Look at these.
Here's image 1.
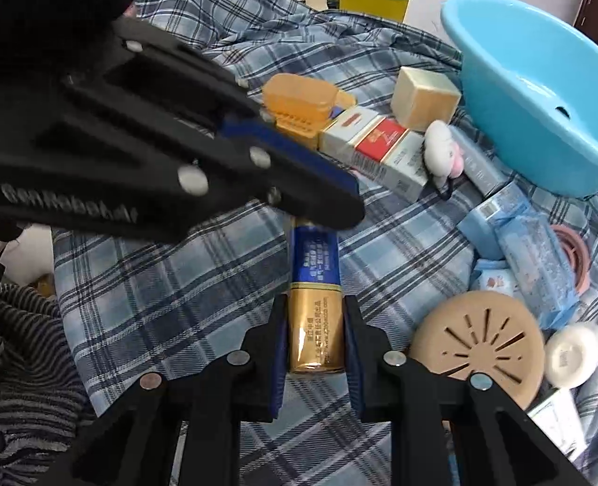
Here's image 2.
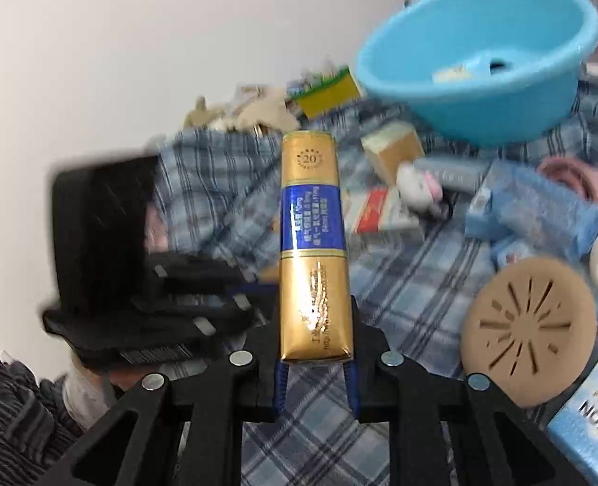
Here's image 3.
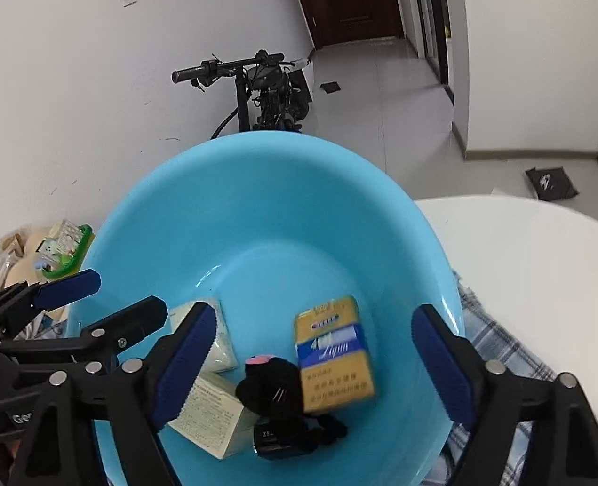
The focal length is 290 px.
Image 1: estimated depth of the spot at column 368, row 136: 8 inches.
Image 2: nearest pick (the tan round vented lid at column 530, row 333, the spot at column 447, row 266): The tan round vented lid at column 530, row 333.
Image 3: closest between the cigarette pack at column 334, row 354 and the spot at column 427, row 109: The cigarette pack at column 334, row 354.
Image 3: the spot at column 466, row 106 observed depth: 44 inches.
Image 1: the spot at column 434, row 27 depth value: 35 inches.
